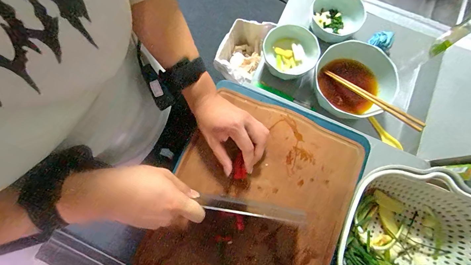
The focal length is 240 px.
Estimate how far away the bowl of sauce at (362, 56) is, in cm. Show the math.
Opposite edges: (313, 79), (399, 79)
Actual size ≈ 19.3 cm
Size in the image = 399 − 313 = 86 px
Depth = focal length × actual size ÷ size in the image = 240 × 19.3 ÷ 86 = 53.9 cm
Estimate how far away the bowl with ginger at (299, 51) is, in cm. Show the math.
Opposite edges: (262, 51), (320, 51)
Actual size ≈ 13.5 cm
Size in the image = 320 − 262 = 58 px
Depth = focal length × actual size ÷ size in the image = 240 × 13.5 ÷ 58 = 55.9 cm
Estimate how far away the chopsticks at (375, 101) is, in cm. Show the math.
Opposite edges: (326, 70), (423, 128)
Actual size ≈ 24.2 cm
Size in the image = √((423 − 326)² + (128 − 70)²) = 113 px
Depth = focal length × actual size ÷ size in the image = 240 × 24.2 ÷ 113 = 51.4 cm
